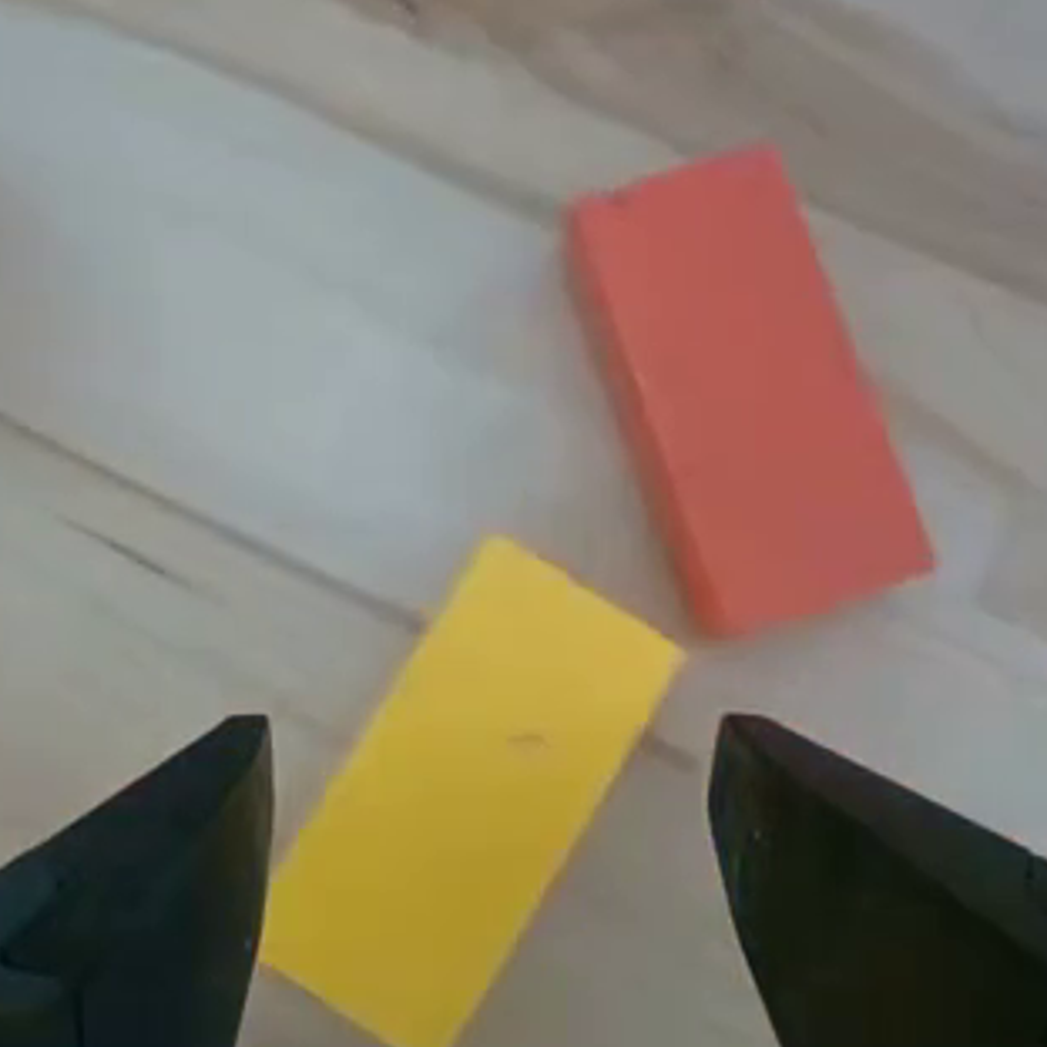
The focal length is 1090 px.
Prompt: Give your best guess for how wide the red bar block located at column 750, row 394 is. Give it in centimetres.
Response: 3.1 centimetres

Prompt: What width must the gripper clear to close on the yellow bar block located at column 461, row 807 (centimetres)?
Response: 2.9 centimetres

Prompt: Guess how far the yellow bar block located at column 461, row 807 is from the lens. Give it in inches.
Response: 5.2 inches

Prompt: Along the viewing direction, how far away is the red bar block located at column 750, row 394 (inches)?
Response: 5.5 inches

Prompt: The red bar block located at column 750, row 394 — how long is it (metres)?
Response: 0.061 metres

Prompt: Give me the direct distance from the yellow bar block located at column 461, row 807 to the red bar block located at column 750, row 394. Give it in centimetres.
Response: 6.4 centimetres

